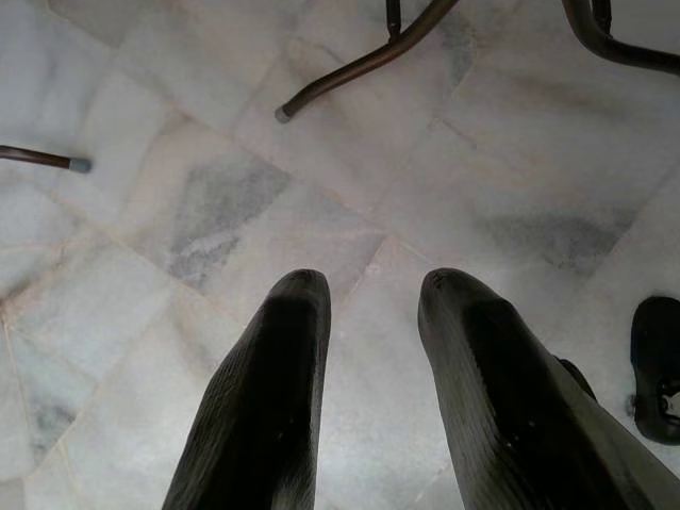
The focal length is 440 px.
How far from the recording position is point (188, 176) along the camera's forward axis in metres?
0.762

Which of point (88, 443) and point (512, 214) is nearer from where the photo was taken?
point (512, 214)

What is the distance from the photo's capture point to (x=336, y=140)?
0.709 m

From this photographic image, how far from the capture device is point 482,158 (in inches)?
26.06

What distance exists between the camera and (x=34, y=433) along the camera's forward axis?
79.3cm

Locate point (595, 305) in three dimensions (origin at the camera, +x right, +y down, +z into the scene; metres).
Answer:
(0.368, 0.072, 0.618)

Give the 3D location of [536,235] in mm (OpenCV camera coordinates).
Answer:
(292, -28, 640)

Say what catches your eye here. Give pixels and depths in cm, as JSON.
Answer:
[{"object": "pale marble floor", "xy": [161, 212], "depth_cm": 76.7}]

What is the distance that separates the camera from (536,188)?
0.644 metres

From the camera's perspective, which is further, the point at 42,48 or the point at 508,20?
the point at 42,48

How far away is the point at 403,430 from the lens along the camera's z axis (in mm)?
651

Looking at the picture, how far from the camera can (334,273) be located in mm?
693

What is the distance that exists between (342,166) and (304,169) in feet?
0.206

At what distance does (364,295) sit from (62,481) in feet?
2.109

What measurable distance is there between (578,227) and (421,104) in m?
0.301

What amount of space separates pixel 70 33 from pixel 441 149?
2.526 feet

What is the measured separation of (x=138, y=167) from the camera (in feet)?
2.592
